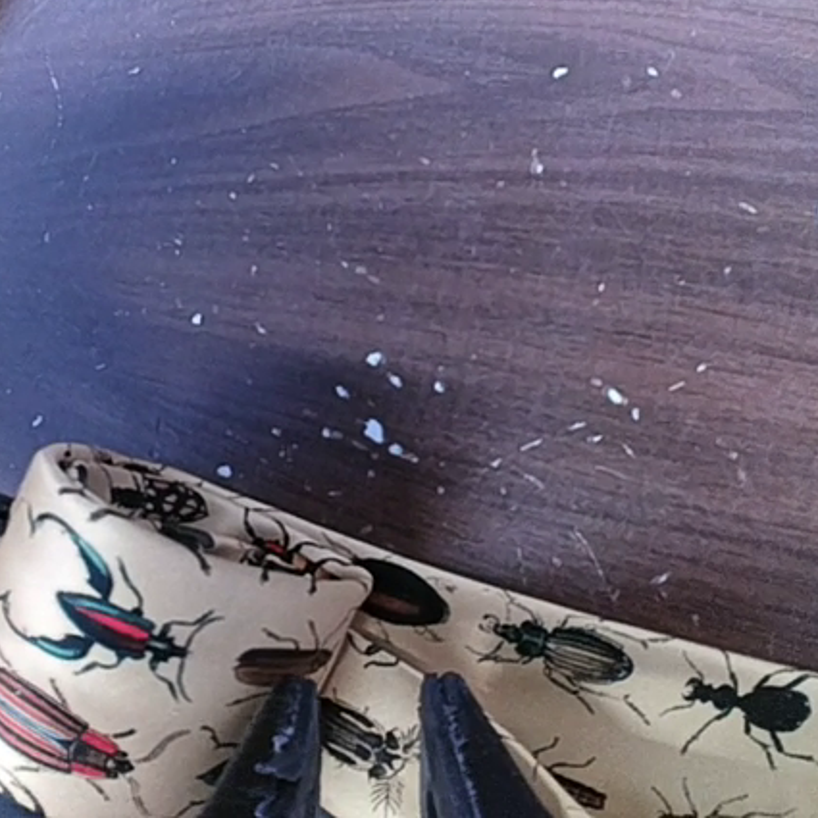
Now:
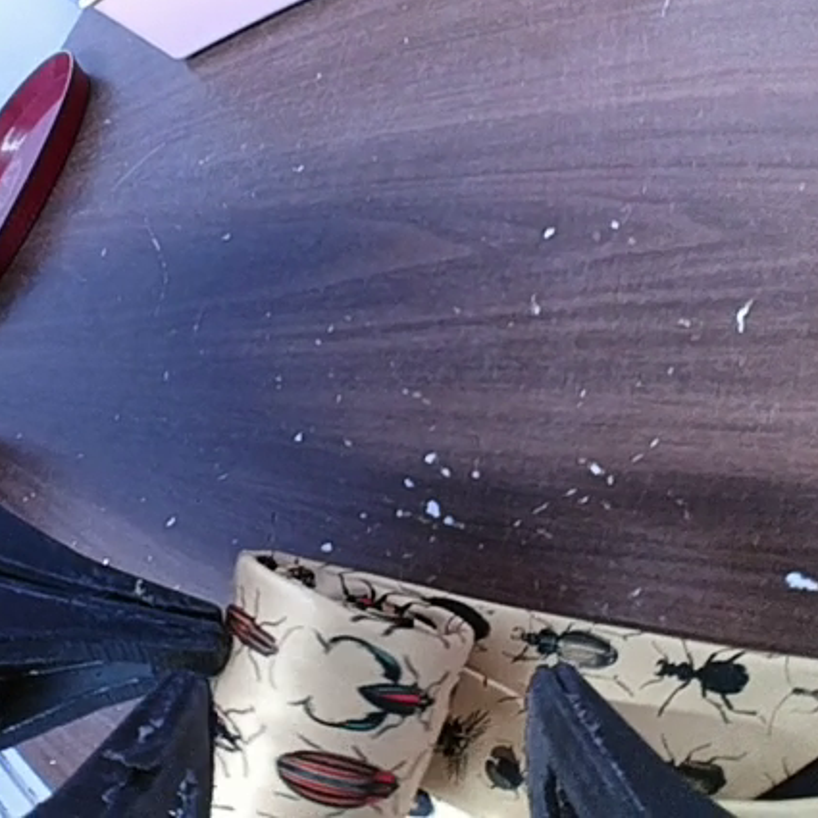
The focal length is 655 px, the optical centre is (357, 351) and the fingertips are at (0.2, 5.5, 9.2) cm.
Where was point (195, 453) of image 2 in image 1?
[70, 334]
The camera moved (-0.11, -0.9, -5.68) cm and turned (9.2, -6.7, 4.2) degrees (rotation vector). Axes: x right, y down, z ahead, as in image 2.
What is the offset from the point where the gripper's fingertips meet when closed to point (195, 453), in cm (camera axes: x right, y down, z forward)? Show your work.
In image 1: (70, 334)
Lens distortion: too large to triangulate
Depth ≈ 25.8 cm
Right of the camera ≈ -6.6 cm
Down from the camera ≈ 4.1 cm
Offset = (right, down, depth) − fingertips = (-6.6, 4.1, 25.8) − (0.2, 5.5, 9.2) = (-6.8, -1.4, 16.6) cm
Is that point where the fingertips would close? no
